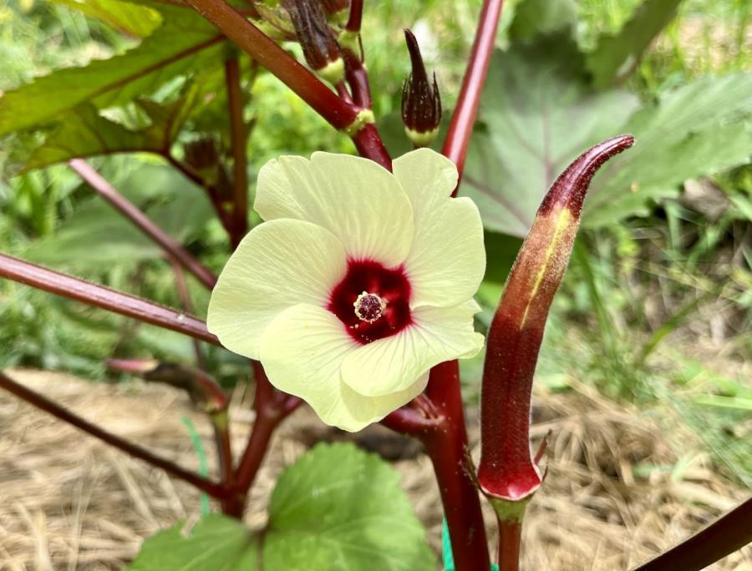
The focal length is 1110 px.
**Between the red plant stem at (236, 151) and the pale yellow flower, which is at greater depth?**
The red plant stem.

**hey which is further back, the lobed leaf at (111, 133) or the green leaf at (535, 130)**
The green leaf.

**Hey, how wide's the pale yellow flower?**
Around 8.4 centimetres.

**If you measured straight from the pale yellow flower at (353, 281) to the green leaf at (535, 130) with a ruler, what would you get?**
Around 20.3 centimetres.

